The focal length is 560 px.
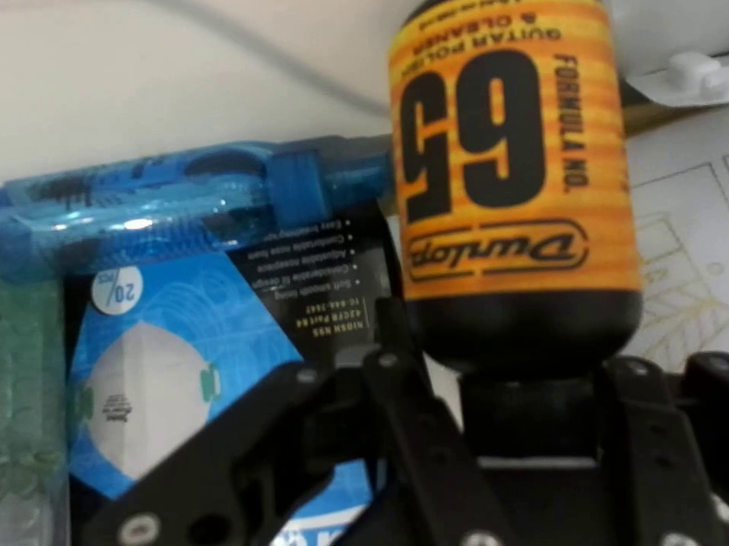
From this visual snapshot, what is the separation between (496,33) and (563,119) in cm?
2.2

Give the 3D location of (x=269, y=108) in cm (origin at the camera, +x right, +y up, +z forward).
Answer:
(-2.6, 4.6, 15.4)

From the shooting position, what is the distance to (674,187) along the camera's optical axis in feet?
0.517

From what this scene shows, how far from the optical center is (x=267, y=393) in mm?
111

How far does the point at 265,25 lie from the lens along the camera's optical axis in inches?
4.81

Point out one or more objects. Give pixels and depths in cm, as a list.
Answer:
- slim blue bottle (151, 212): 16.0 cm
- black bottle (510, 159): 10.9 cm

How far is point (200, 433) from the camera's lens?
0.324ft

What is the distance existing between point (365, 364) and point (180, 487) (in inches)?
2.01

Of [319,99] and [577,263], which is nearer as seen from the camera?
[577,263]

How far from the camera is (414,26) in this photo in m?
0.120

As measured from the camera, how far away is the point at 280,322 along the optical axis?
19.6 cm

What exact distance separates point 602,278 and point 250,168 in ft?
0.332

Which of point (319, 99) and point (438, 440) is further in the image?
point (319, 99)

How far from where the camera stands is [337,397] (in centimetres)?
12.0

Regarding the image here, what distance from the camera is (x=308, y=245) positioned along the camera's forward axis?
0.200 meters

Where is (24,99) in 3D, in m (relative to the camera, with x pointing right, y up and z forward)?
(-0.083, 0.042, 0.133)

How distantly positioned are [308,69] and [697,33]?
0.101m

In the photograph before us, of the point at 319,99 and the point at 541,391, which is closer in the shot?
the point at 541,391
